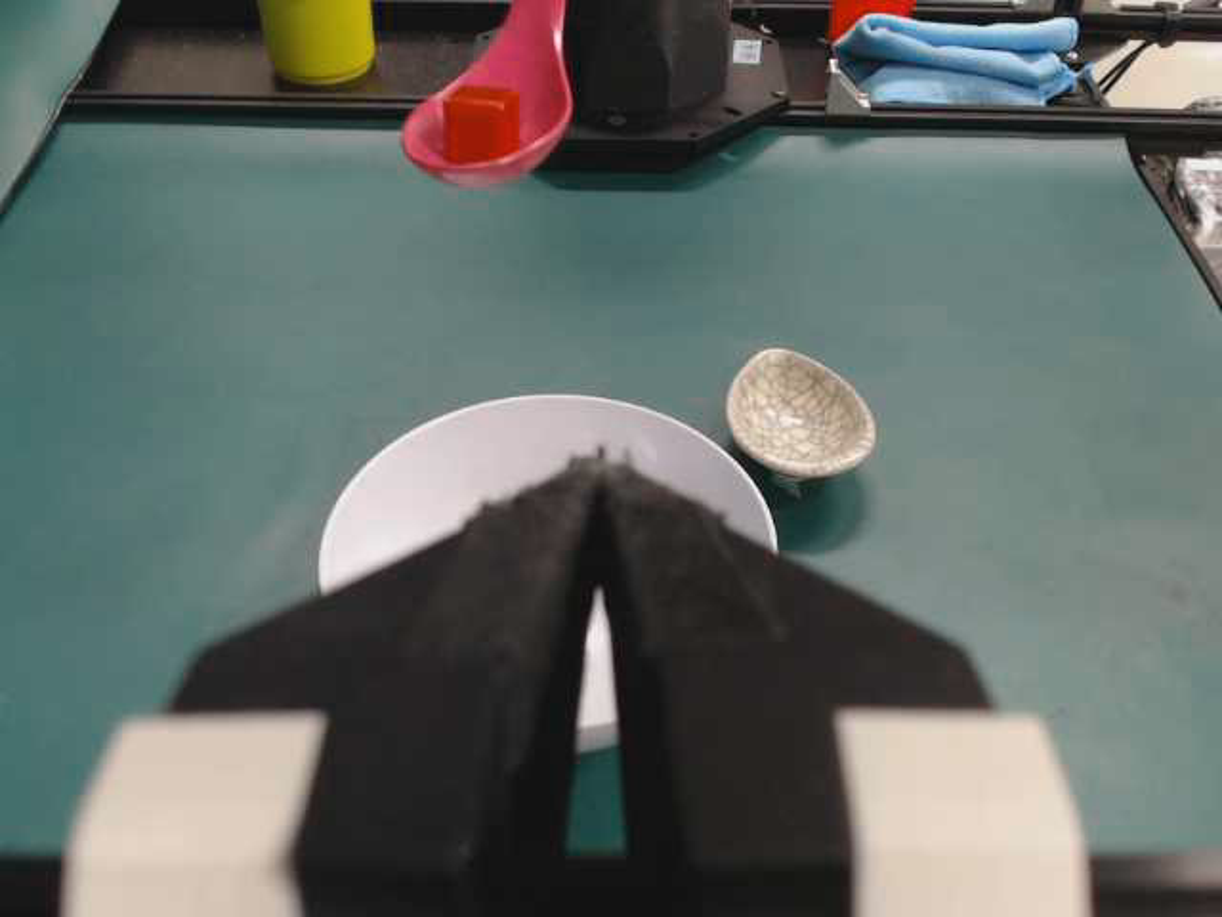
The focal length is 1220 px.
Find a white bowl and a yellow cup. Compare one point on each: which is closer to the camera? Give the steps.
White bowl: at (440, 480), depth ≈ 39.0 cm
Yellow cup: at (316, 37), depth ≈ 76.8 cm
Compare the depths: 39.0 < 76.8
Closer: white bowl
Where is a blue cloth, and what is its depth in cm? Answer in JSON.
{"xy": [963, 56], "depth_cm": 80.1}
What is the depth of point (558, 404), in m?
0.40
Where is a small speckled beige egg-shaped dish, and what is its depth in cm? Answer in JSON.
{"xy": [800, 409], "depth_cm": 49.0}
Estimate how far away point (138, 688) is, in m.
0.40
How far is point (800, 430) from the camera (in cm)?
48.3
